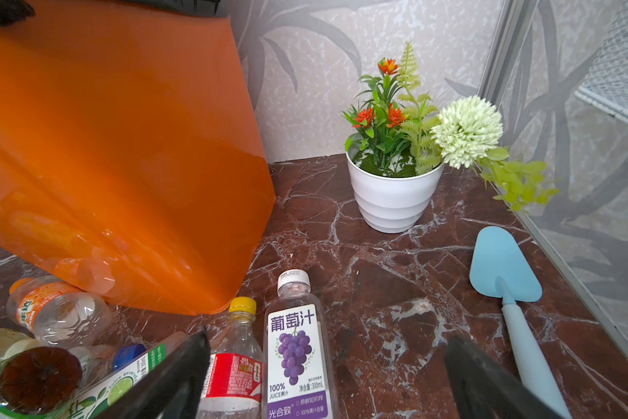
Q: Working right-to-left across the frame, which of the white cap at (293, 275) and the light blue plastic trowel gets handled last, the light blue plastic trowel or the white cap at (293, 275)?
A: the white cap
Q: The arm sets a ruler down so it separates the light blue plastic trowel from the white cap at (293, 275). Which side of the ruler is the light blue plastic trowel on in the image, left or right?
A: right
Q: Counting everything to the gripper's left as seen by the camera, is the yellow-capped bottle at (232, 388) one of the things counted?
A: yes
